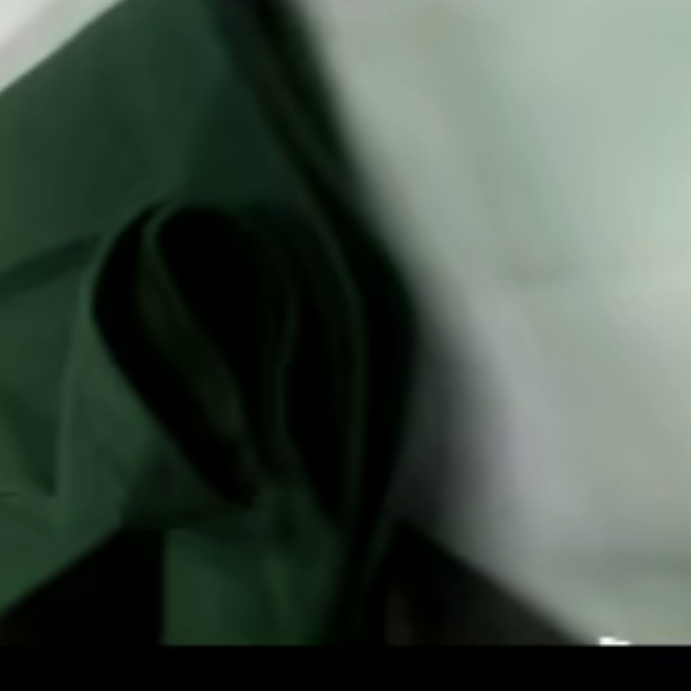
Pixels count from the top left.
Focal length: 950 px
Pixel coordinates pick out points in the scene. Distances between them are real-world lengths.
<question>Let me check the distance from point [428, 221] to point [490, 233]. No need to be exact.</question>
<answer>0.01m</answer>
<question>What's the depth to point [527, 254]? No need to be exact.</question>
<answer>0.15m</answer>
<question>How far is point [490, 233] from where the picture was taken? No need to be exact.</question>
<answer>0.15m</answer>
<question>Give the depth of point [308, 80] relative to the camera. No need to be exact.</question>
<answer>0.16m</answer>
